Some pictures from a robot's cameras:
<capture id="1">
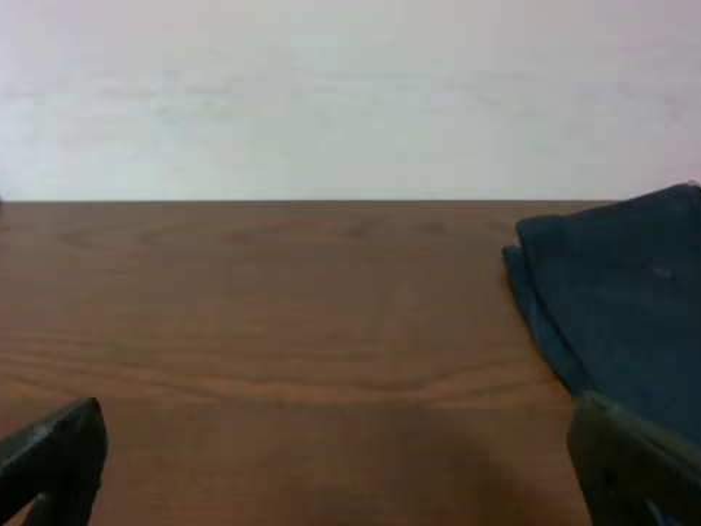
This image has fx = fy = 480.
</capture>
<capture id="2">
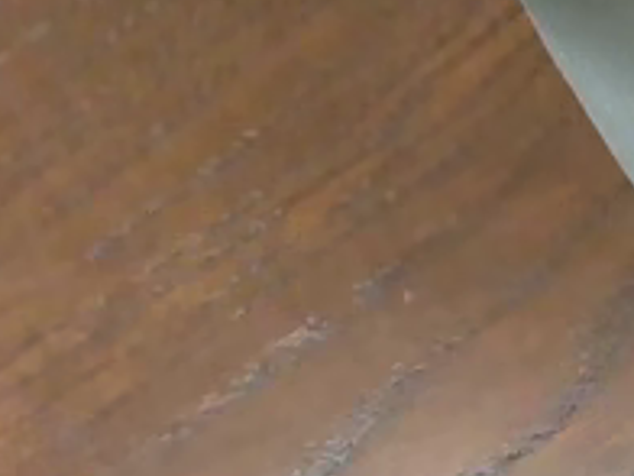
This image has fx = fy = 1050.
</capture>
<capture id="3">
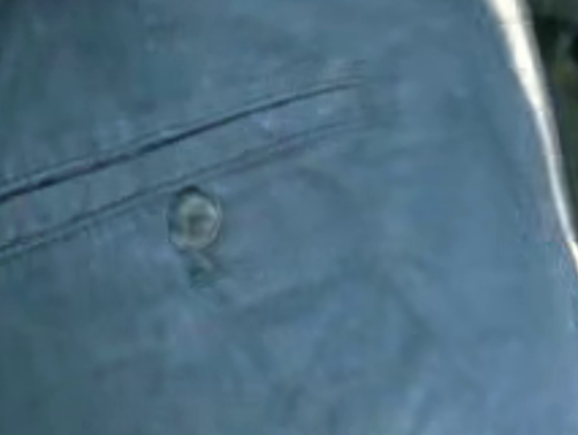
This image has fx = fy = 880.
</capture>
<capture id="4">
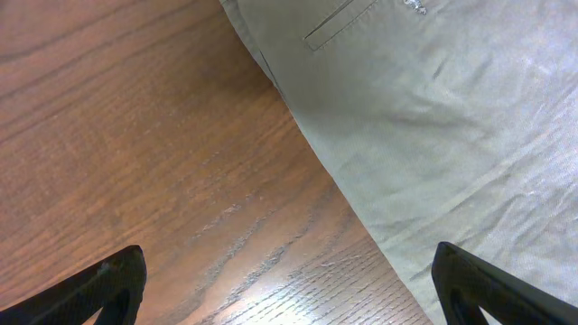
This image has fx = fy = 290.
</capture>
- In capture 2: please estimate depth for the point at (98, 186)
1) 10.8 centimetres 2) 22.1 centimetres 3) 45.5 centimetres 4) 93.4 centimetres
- 2
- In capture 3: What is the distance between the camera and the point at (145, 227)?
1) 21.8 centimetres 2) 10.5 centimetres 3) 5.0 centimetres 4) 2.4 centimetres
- 1
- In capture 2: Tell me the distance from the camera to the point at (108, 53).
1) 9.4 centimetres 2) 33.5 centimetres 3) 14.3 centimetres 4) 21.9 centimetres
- 4
